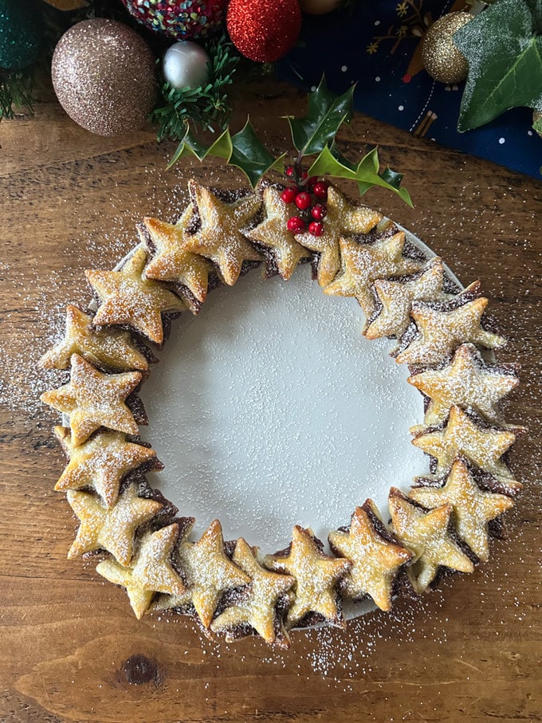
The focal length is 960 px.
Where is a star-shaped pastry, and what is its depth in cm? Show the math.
Position in the image: (205, 573)
Opposite edges: (203, 625), (215, 520)
Apparent span = √((215 - 203)² + (625 - 520)²) = 106 px
True span ≈ 6.7 cm
Depth = focal length · true span / apparent span = 960 · 6.7 / 106 = 60.7 cm
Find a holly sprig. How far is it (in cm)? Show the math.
Position in the image: (304, 144)
Opposite edges: (180, 142), (400, 175)
Apparent span = √((400 - 180)² + (175 - 142)²) = 222 px
True span ≈ 13.5 cm
Depth = focal length · true span / apparent span = 960 · 13.5 / 222 = 58.4 cm
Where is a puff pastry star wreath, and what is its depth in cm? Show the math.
Position in the image: (304, 563)
Opposite edges: (45, 400), (516, 432)
Apparent span = √((516 - 45)² + (432 - 400)²) = 472 px
True span ≈ 29.6 cm
Depth = focal length · true span / apparent span = 960 · 29.6 / 472 = 60.2 cm
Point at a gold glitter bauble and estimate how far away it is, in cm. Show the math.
Position in the image: (104, 76)
Opposite edges: (82, 21), (127, 132)
Apparent span = √((127 - 82)² + (132 - 21)²) = 120 px
True span ≈ 7.2 cm
Depth = focal length · true span / apparent span = 960 · 7.2 / 120 = 57.6 cm
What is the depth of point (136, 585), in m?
0.60
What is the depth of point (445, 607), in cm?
67.3
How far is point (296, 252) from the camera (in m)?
0.61
